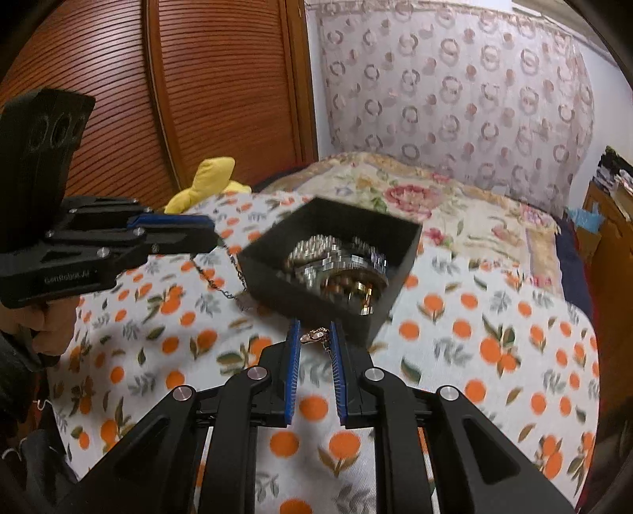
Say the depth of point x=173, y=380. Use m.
Around 0.174 metres.
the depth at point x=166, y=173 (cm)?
Its depth is about 74.1 centimetres.
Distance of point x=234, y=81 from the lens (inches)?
Depth: 29.7 inches.
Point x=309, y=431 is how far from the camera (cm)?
It's about 14.3 centimetres away.
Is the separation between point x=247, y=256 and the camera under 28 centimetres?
Yes
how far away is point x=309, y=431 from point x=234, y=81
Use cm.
Roughly 113.0 centimetres in a straight line.
